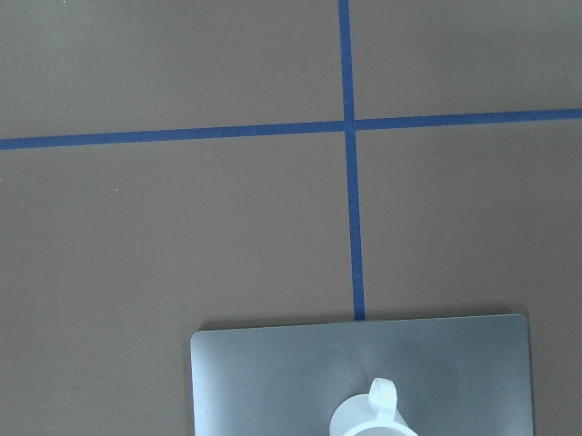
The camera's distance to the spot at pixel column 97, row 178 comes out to 399 mm.
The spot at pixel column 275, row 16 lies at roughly 397 mm from the camera.
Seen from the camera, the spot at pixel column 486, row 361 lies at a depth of 380 mm.
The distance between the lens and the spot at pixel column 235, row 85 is 397 mm.
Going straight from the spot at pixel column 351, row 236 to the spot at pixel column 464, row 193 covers 112 mm.
